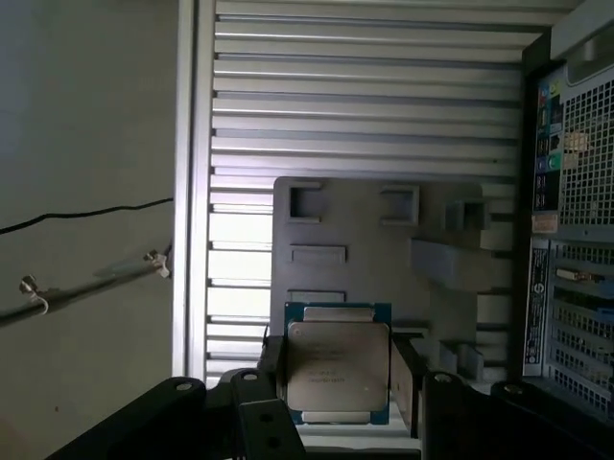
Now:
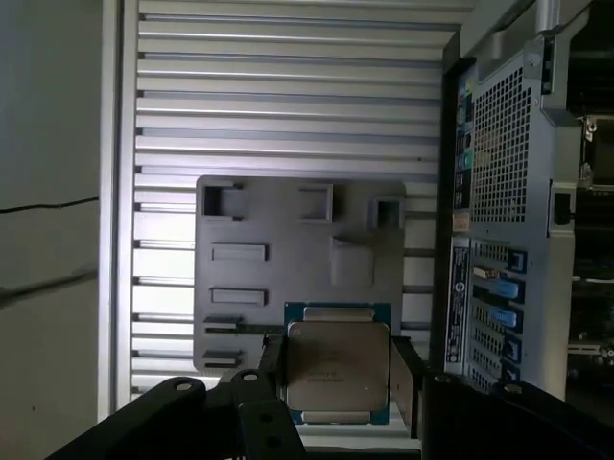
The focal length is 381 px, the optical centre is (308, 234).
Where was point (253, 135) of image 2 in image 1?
[330, 136]
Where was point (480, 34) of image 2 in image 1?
[580, 35]
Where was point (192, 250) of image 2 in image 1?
[269, 252]
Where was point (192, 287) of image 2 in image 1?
[268, 288]
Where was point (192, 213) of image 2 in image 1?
[269, 214]
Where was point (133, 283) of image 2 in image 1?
[208, 285]
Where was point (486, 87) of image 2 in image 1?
[582, 90]
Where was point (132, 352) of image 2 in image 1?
[206, 354]
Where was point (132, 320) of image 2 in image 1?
[207, 322]
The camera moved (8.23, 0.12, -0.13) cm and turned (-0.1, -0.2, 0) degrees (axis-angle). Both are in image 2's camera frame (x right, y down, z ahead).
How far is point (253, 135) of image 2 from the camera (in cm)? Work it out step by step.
Same point in image 1: (330, 136)
Lens distortion: small
With the camera's turn undone = (330, 136) rotated by (0.1, 0.2, 0) degrees = (331, 135)
Parallax in x = 331 - 253 = 78 px
Pixels from centre = 331 - 308 = 23 px
Depth = (focal length * move right - pixels from centre * move ahead) / parallax = (381 * 8.23 - 23 * (-0.13)) / 78 = (3135.63 - (-2.99)) / 78 = 3138.62 / 78 = 40.2 cm
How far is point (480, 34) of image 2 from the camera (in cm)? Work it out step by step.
Same point in image 1: (580, 35)
Lens distortion: small
With the camera's turn undone = (580, 35) rotated by (0.1, 0.2, 0) degrees = (582, 34)
Parallax in x = 582 - 480 = 102 px
Pixels from centre = 582 - 308 = 274 px
Depth = (focal length * move right - pixels from centre * move ahead) / parallax = (381 * 8.23 - 274 * (-0.13)) / 102 = (3135.63 - (-35.62)) / 102 = 3171.25 / 102 = 31.1 cm
